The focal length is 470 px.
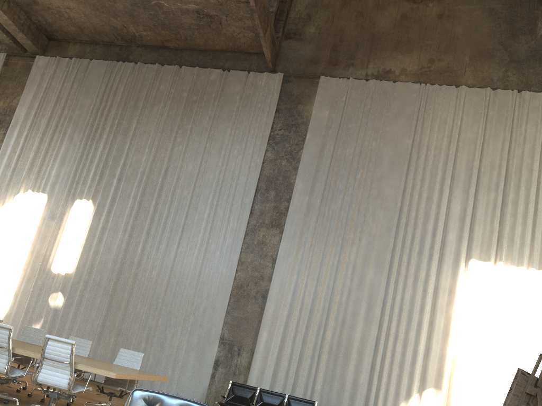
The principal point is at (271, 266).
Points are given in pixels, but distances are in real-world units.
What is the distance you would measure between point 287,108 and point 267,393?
283 inches

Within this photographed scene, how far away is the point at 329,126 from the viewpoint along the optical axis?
1152 cm

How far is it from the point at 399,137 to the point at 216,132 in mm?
4587

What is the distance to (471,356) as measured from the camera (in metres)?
9.54

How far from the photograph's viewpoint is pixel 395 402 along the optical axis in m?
9.57

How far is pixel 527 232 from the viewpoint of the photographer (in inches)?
391

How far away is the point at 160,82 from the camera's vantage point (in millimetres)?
12825

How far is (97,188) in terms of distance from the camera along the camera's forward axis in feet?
40.4

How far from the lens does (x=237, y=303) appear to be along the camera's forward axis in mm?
10928

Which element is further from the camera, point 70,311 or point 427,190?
point 70,311

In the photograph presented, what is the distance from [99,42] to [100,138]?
3.29 meters

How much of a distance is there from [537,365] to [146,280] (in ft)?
31.6

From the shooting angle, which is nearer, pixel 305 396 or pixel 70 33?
pixel 305 396

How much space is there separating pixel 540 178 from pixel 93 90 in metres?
11.7

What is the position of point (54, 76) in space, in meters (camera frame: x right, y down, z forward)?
(-6.34, -5.55, 13.60)

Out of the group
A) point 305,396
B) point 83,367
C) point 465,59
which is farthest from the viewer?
point 465,59

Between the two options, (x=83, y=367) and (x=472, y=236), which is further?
(x=472, y=236)

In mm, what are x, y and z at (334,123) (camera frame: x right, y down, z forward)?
(1559, -3514, 11467)

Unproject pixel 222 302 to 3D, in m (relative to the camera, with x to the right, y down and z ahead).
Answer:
(-1.13, 0.85, 10.85)

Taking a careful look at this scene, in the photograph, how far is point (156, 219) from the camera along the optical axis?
11.8 metres

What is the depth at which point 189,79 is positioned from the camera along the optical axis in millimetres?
12653

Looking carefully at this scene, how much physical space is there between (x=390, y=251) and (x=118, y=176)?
284 inches

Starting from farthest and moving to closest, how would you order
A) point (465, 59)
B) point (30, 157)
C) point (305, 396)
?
point (30, 157)
point (465, 59)
point (305, 396)
